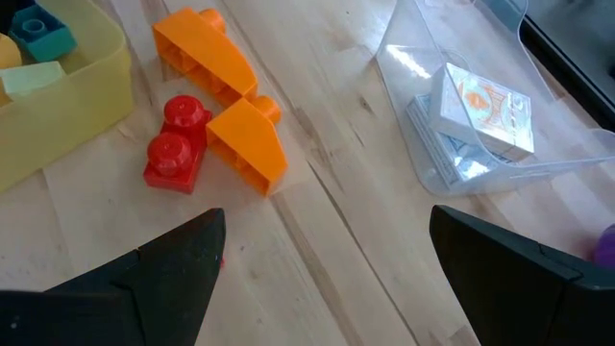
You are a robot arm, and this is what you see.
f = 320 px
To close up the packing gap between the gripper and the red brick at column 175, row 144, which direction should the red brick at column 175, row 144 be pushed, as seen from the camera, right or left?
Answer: Right.
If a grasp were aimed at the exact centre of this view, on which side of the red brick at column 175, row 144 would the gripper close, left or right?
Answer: Right.
